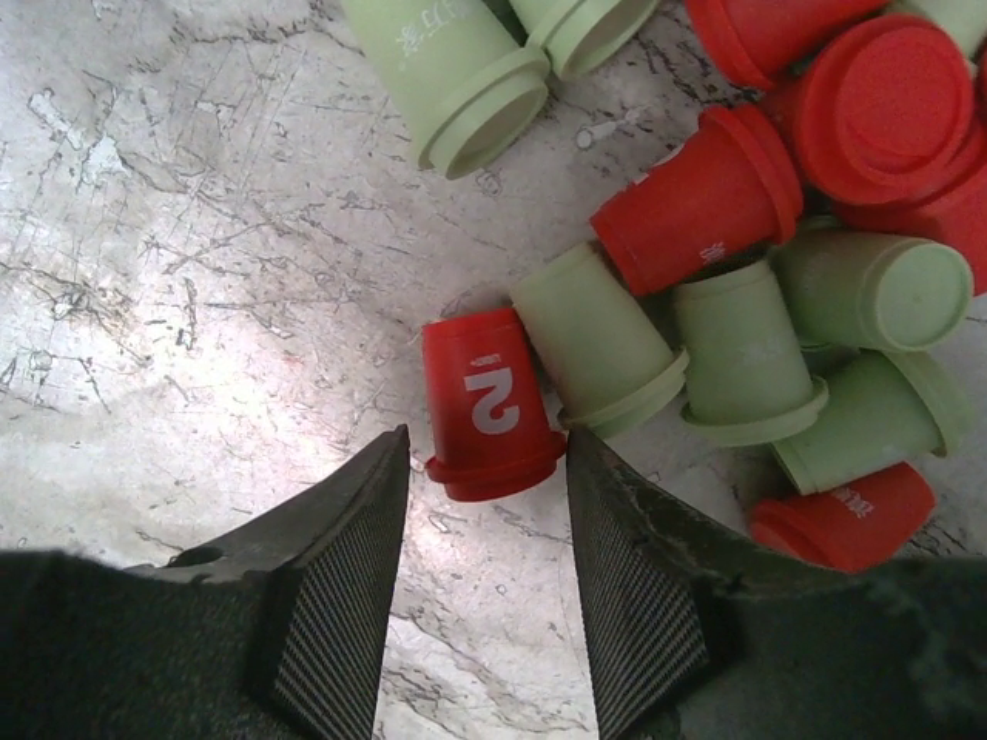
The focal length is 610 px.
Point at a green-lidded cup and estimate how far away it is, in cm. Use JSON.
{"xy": [608, 361], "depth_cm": 14.5}
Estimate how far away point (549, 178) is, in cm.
15.9
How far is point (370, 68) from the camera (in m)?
0.15
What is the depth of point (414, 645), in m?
0.19
